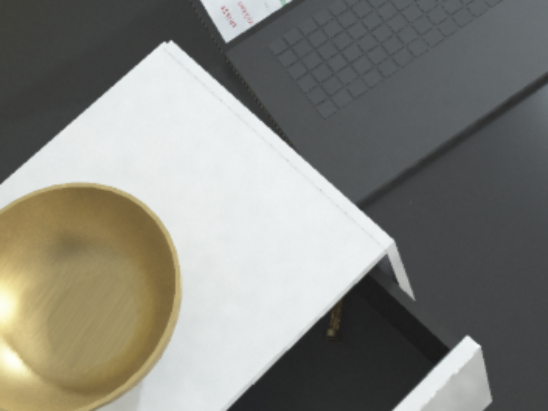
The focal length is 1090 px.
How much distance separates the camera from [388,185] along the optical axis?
3.486 feet

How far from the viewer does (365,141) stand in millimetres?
1080

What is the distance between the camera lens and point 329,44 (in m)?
1.134

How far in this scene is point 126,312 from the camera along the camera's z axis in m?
0.717

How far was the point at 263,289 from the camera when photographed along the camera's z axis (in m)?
0.705

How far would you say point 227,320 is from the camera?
2.305ft

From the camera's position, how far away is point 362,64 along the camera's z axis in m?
1.116

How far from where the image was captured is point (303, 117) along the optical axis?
110.8cm
